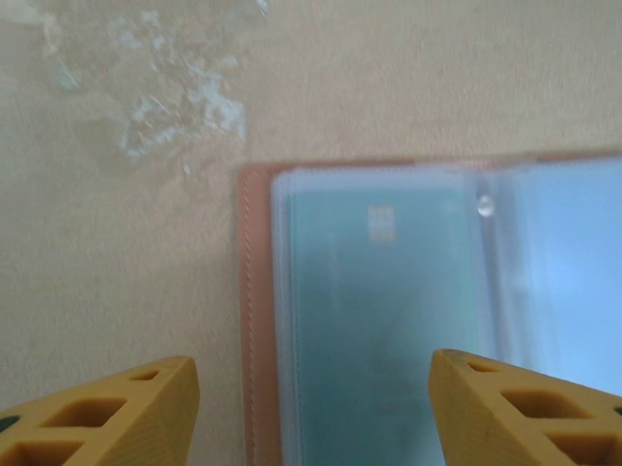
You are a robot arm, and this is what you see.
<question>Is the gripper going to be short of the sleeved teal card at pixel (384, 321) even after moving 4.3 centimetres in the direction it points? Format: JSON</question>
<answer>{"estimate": false}</answer>
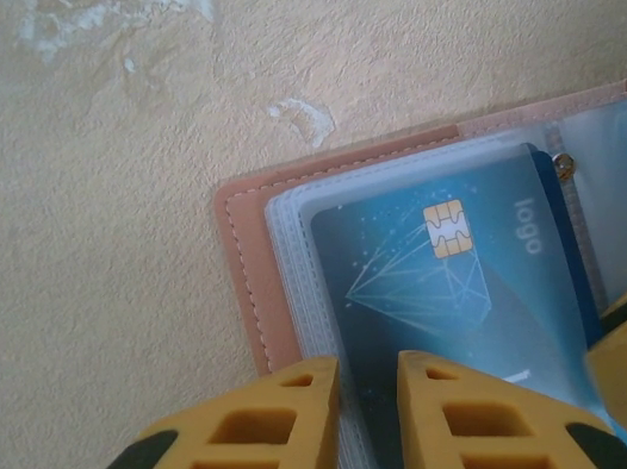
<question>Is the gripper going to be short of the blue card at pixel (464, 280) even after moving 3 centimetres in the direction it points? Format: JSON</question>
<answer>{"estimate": false}</answer>
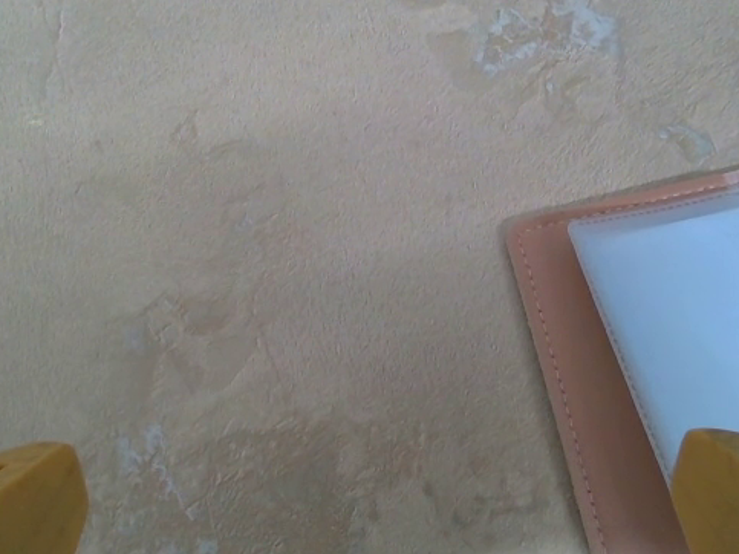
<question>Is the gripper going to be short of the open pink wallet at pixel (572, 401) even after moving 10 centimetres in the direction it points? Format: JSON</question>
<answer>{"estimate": false}</answer>
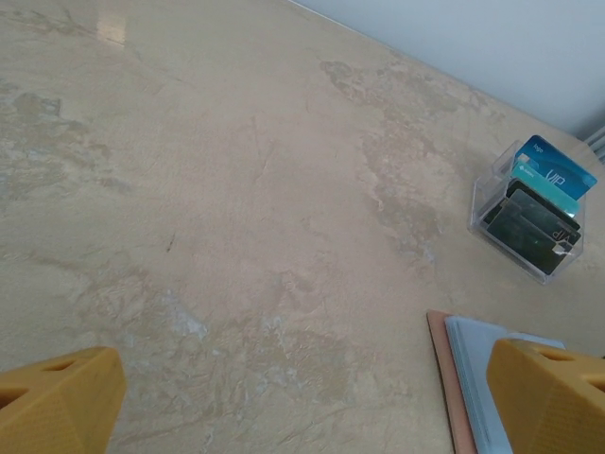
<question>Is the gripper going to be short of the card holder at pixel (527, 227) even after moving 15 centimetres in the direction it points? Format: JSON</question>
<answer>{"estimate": true}</answer>
